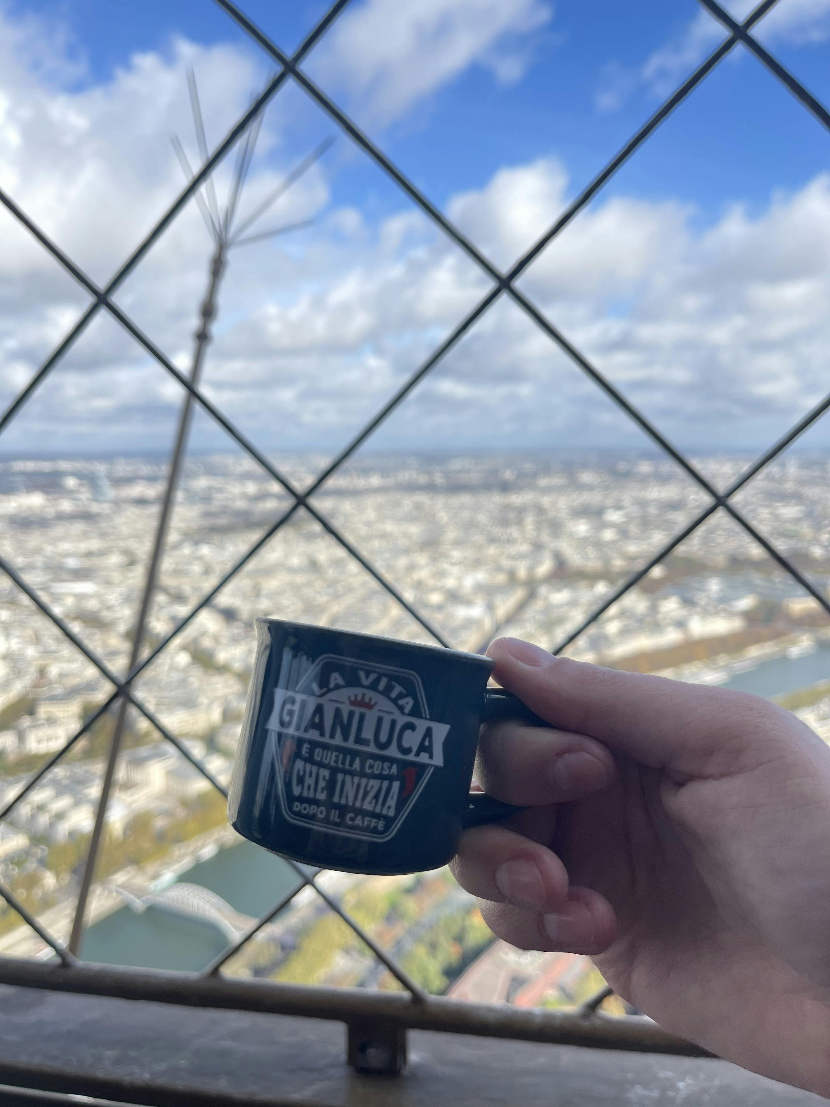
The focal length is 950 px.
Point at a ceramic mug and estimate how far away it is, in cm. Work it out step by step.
Location: (363, 749)
Opposite edges: (239, 747), (542, 725)
Span in pixels = √((542 - 239)² + (747 - 725)²) = 304 px
Actual span ≈ 7.5 cm
Distance = focal length · actual span / span in pixels = 950 · 7.5 / 304 = 23.4 cm
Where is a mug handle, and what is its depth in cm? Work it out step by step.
Location: (480, 798)
Opposite edges: (481, 825), (511, 692)
Span in pixels = √((511 - 481)² + (825 - 692)²) = 136 px
Actual span ≈ 3.7 cm
Distance = focal length · actual span / span in pixels = 950 · 3.7 / 136 = 25.8 cm
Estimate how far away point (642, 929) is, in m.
0.297
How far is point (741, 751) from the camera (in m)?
0.258
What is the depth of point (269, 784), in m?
0.238
